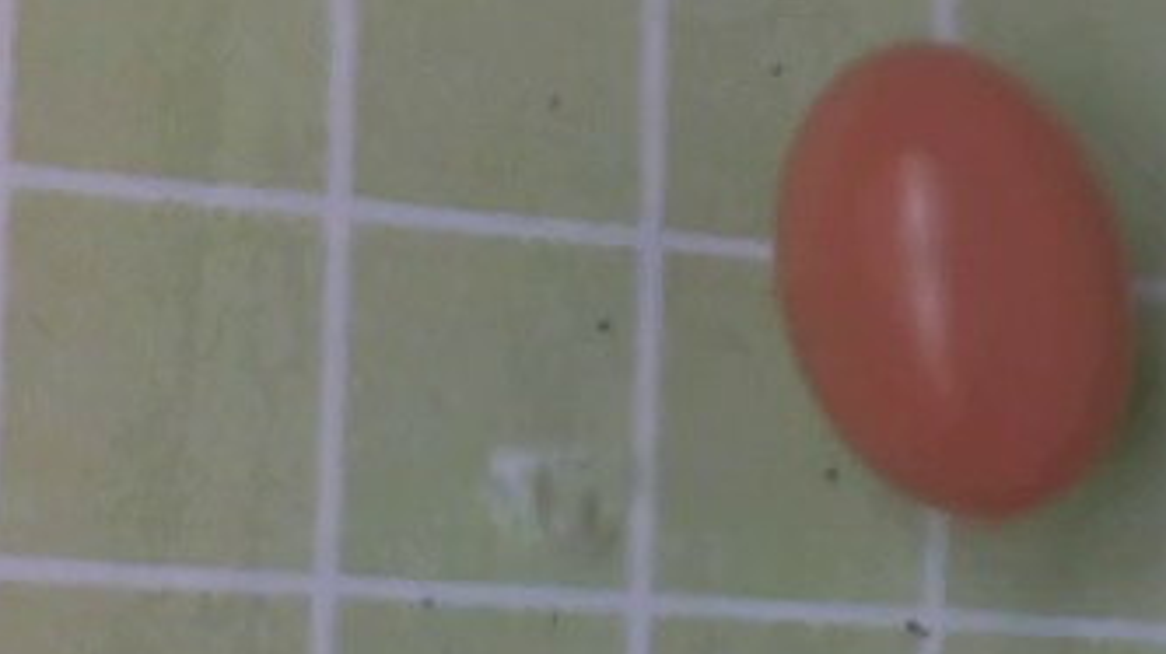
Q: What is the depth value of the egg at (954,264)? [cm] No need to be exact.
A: 25 centimeters
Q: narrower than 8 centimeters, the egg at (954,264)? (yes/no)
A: yes
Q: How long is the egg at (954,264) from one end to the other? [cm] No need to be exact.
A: 6 centimeters
